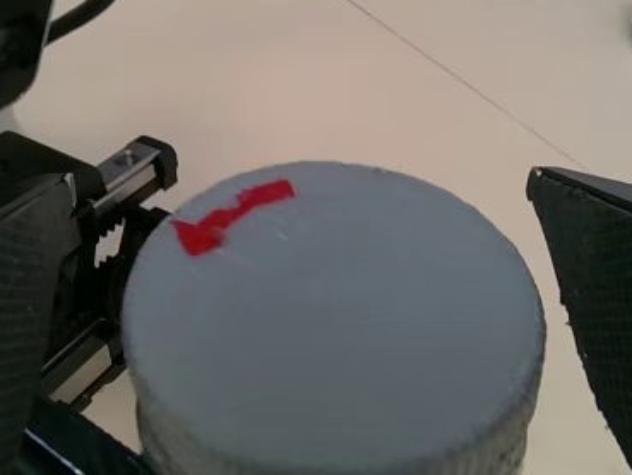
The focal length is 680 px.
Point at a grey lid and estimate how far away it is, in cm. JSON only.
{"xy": [338, 364], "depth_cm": 6.9}
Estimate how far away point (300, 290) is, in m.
0.073
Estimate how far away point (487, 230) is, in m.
0.087
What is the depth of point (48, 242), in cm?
8.6
